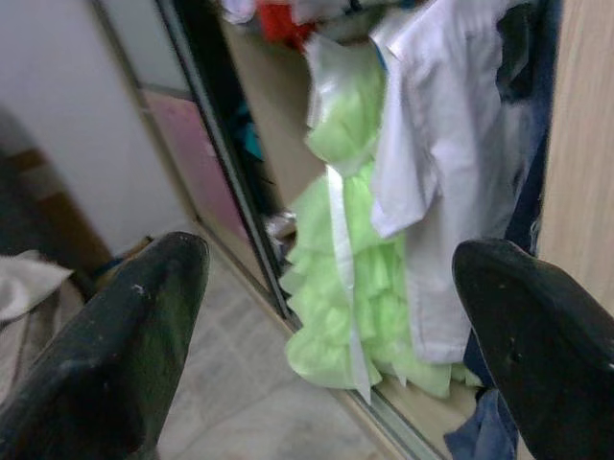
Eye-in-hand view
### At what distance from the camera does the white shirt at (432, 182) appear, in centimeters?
Around 44.7cm

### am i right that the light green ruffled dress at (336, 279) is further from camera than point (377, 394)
No

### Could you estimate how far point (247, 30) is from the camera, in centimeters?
Around 57.3cm

